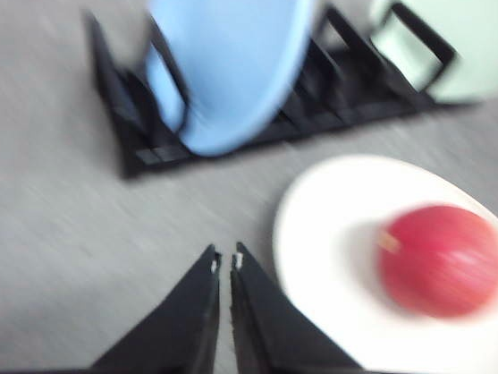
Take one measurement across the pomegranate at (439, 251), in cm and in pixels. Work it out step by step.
Real size ≈ 7.1 cm
Endpoints: (439, 205), (439, 317)
Apparent size = 317 − 205 = 112 px
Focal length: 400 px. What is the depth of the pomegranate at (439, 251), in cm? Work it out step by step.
Distance = focal length × real size ÷ apparent size = 400 × 7.1 ÷ 112 = 25.4 cm
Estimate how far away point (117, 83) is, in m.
0.297
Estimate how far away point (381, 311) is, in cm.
29.5
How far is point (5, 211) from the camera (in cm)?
30.6
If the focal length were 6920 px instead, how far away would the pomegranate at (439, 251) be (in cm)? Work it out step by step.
Distance = focal length × real size ÷ apparent size = 6920 × 7.1 ÷ 112 = 438.7 cm
